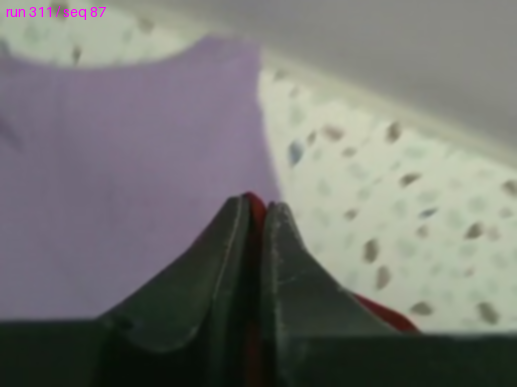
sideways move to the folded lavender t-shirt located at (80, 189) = 0.138 m left.
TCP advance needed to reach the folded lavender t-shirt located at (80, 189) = 0.145 m.
